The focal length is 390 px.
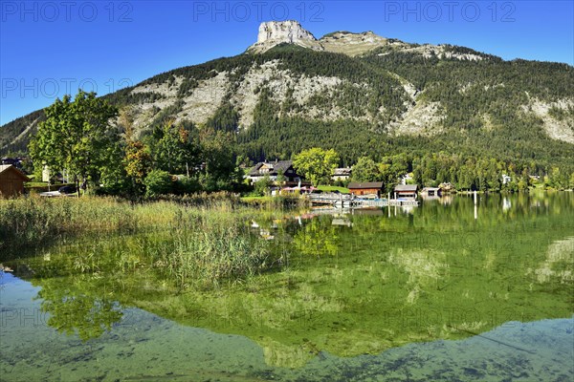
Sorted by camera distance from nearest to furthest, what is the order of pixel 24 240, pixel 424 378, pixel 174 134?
pixel 424 378 < pixel 24 240 < pixel 174 134

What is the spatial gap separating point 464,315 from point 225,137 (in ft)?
181

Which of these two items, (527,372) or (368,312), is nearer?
(527,372)

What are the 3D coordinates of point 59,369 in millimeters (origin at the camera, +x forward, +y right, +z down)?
(6340, -3735, 2933)

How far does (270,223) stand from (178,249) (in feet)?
52.0

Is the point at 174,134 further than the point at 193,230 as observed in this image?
Yes

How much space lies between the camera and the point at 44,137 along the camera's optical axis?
94.3ft

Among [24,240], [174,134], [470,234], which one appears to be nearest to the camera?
[24,240]

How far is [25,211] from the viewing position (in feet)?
63.8

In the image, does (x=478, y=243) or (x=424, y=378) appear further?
(x=478, y=243)

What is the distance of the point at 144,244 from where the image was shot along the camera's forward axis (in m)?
18.1

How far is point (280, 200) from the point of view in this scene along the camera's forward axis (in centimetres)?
5059

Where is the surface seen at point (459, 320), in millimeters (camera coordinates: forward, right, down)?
(8602, 3852, 2891)

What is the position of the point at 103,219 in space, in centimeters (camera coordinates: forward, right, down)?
(2136, -1015, 156)

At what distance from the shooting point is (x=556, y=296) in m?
10.4

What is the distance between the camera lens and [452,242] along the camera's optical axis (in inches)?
787

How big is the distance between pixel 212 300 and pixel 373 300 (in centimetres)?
421

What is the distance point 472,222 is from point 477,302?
2364 centimetres

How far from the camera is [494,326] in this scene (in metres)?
8.27

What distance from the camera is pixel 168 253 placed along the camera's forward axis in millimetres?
15508

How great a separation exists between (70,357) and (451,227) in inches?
1004

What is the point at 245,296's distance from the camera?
10.4 meters

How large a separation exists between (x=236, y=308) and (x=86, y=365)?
367 centimetres
